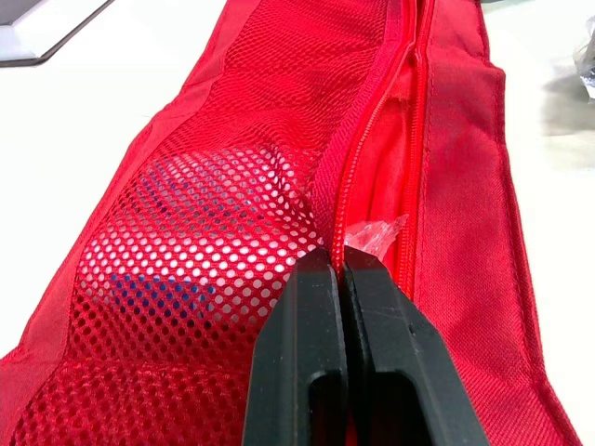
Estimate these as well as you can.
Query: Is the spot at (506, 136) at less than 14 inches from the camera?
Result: Yes
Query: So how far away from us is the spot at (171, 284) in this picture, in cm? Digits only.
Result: 11.1
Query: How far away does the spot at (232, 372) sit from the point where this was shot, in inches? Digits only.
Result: 3.8
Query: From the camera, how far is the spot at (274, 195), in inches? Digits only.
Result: 4.8
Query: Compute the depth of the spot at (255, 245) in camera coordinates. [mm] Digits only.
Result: 112
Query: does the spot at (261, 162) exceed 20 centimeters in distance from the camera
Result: No
